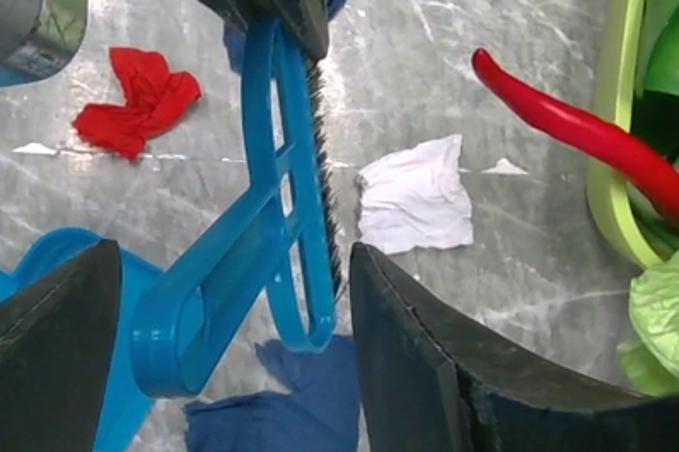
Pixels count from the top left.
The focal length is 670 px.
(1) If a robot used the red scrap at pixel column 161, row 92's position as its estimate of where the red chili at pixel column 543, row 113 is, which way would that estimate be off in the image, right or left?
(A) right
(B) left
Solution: (B)
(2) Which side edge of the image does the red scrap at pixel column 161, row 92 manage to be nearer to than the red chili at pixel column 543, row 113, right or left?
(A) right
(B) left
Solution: (B)
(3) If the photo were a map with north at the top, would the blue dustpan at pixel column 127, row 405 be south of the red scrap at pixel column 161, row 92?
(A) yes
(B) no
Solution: (A)
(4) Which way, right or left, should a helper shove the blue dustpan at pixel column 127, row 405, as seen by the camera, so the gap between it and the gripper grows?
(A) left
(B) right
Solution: (A)
